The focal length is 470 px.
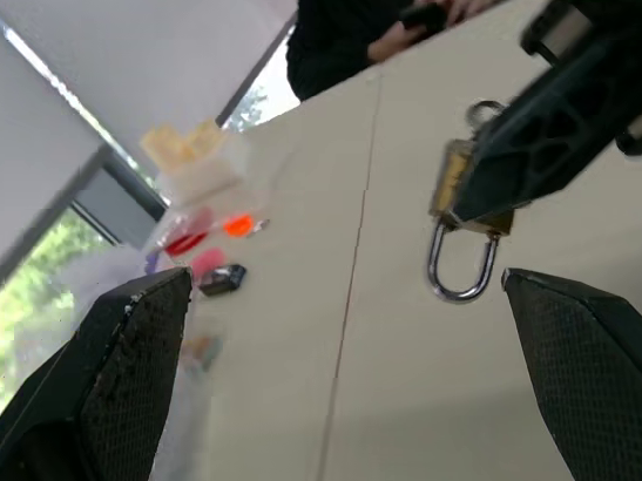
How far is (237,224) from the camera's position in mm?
560

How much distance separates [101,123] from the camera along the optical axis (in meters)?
0.904

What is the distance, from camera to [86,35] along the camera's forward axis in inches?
36.85

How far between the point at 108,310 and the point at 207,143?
0.622 m

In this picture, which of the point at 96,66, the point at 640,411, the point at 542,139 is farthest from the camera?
the point at 96,66

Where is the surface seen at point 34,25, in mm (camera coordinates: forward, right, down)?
(867, -551, -415)

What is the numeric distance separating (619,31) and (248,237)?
0.431m

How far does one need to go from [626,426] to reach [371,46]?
0.983m

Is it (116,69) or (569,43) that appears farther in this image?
(116,69)

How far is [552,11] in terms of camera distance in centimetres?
13.3

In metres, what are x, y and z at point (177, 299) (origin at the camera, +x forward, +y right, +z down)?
(0.092, -0.029, 0.012)

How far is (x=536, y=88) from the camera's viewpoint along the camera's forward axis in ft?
0.419

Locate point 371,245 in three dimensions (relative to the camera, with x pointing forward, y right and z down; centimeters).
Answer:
(37.1, 4.0, 0.4)

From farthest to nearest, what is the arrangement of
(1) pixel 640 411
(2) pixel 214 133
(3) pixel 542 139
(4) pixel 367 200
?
(2) pixel 214 133
(4) pixel 367 200
(3) pixel 542 139
(1) pixel 640 411

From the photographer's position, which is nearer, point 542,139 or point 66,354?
point 66,354

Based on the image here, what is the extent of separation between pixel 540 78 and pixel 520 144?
0.020m

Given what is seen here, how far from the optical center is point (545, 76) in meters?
0.128

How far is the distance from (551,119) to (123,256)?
1.215 ft

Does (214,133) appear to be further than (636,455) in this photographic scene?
Yes

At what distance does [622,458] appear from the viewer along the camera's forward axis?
0.066 metres

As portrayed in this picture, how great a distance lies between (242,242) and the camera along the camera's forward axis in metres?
0.518

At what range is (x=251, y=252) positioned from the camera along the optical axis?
1.589 feet
